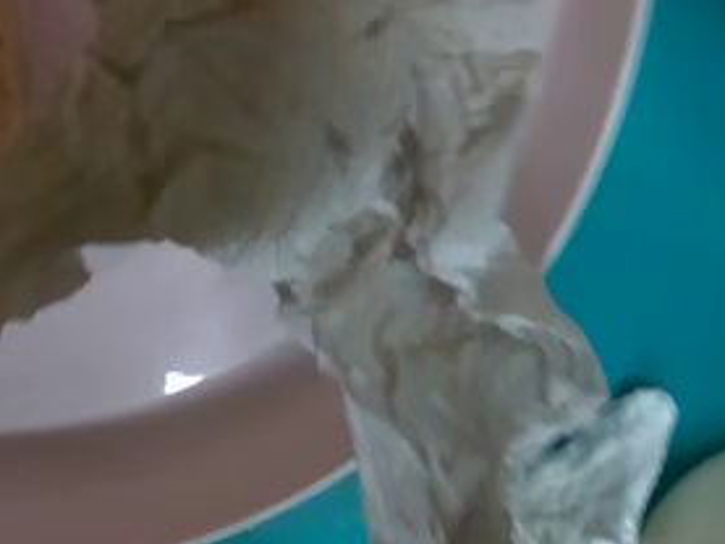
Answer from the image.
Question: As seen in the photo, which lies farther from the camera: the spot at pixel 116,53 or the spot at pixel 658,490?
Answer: spot at pixel 658,490

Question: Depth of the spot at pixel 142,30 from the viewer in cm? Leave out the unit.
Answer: 8.5

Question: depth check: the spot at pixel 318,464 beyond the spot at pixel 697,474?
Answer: no

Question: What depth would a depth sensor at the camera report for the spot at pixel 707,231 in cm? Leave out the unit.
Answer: 14.8

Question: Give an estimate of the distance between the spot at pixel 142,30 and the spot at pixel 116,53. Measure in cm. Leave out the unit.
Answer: 0.3

